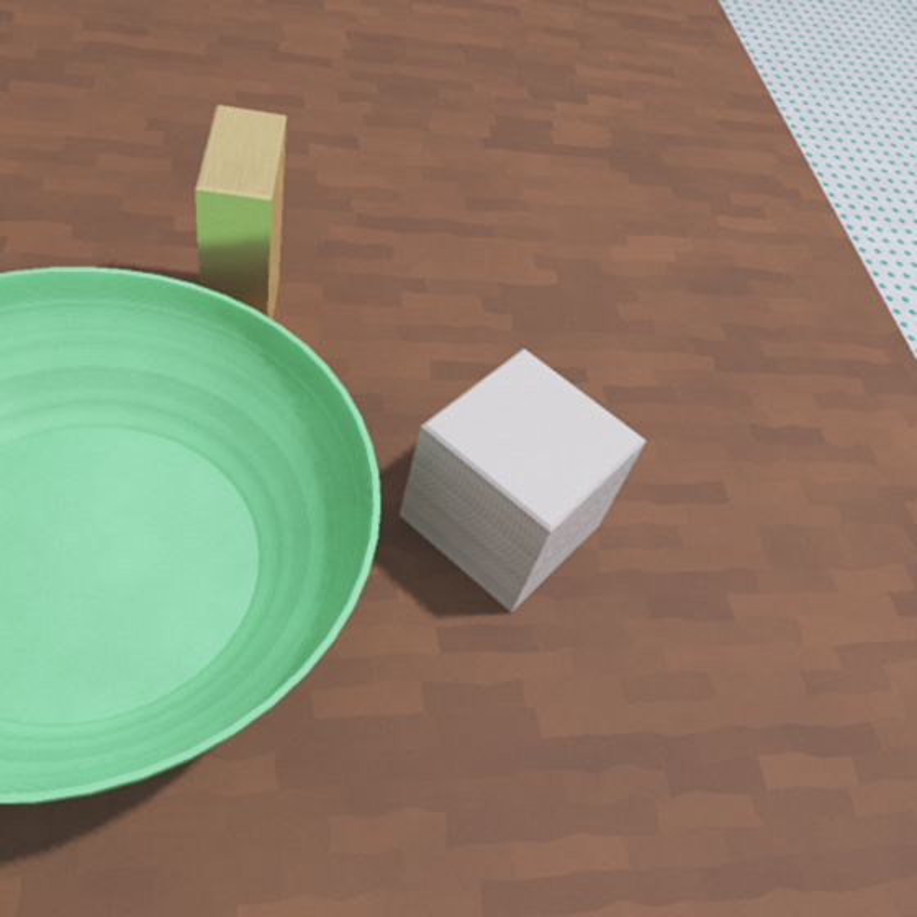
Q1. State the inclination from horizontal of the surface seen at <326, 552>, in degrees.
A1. 50

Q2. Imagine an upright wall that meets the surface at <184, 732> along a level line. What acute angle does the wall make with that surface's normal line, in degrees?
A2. 49

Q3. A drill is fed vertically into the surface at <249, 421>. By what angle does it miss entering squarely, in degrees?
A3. 46

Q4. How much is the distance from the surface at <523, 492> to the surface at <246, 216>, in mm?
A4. 120

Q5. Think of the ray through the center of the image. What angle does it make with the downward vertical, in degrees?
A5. 39

